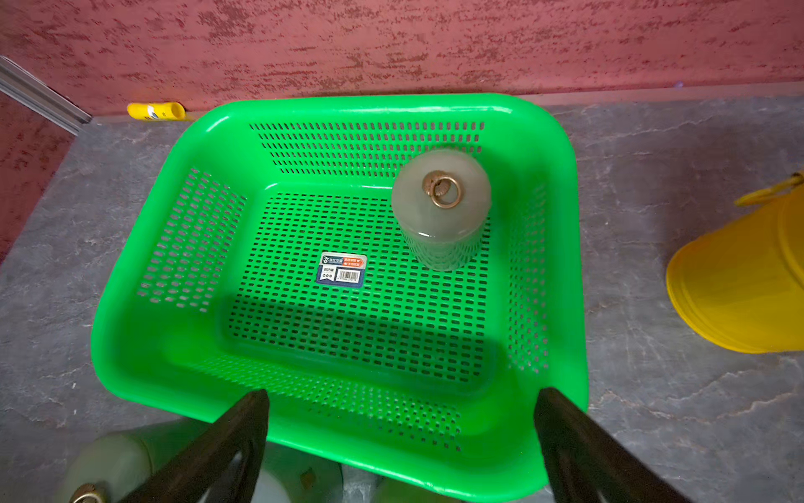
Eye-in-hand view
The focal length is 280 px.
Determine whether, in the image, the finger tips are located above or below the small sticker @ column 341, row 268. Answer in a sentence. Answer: The finger tips appear below the small sticker @ column 341, row 268 in the image.
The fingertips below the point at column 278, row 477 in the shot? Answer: No.
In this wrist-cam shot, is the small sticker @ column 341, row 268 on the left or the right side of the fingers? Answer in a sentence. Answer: That's left.
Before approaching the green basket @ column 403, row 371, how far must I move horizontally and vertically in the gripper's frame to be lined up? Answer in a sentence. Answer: In the tool frame, pointing the fingers straight at the green basket @ column 403, row 371 calls for a shift of 0.005 m to the right and 0.131 m down.
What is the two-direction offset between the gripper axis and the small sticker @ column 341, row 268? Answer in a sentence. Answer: It's 0.063 m to the left and 0.072 m down in the gripper's frame.
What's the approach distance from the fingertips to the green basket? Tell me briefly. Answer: 0.128 m.
